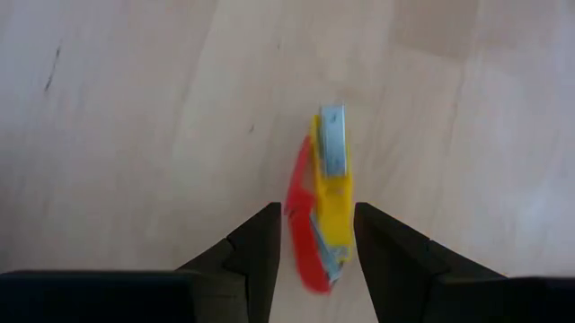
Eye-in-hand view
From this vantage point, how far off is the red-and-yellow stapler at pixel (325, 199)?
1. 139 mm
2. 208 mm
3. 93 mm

1.

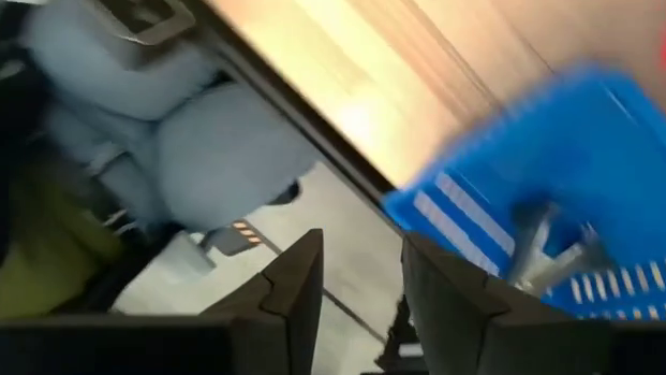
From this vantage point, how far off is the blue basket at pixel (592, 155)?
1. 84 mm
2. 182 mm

2.

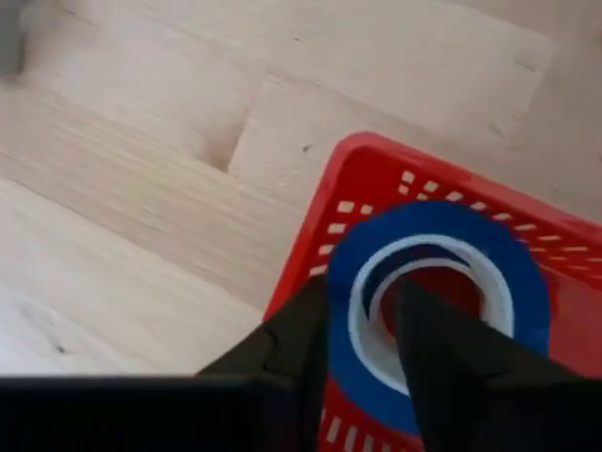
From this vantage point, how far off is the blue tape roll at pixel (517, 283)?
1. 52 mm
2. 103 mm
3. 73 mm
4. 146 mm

2.

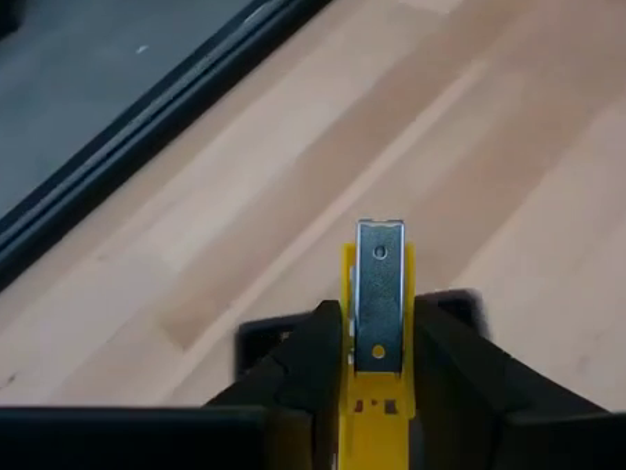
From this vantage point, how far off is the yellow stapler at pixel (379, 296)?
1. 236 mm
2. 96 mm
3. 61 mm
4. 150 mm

2.

